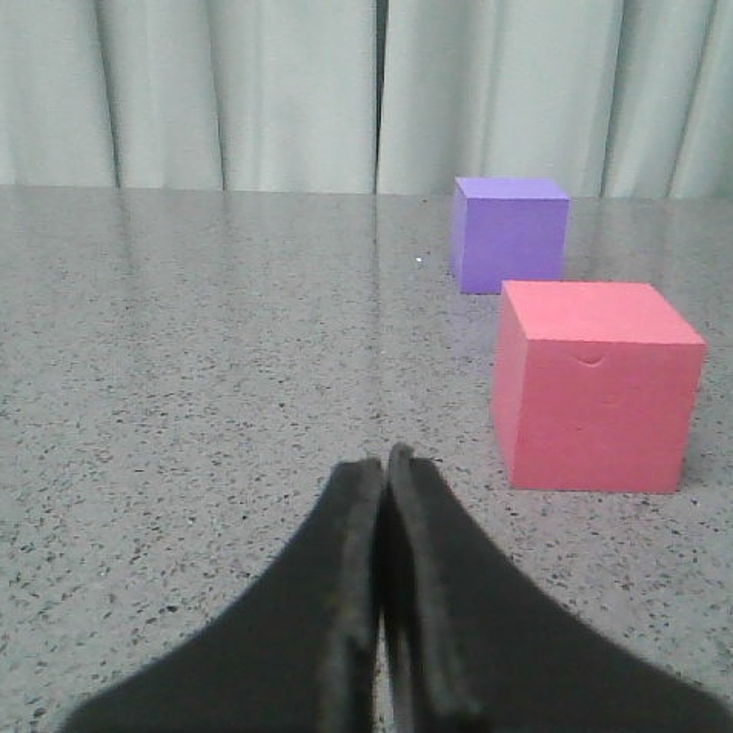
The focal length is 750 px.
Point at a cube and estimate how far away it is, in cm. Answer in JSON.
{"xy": [598, 361], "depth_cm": 25.2}
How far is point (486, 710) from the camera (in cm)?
5.9
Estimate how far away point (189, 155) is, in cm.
69.2
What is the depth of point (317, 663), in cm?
6.5
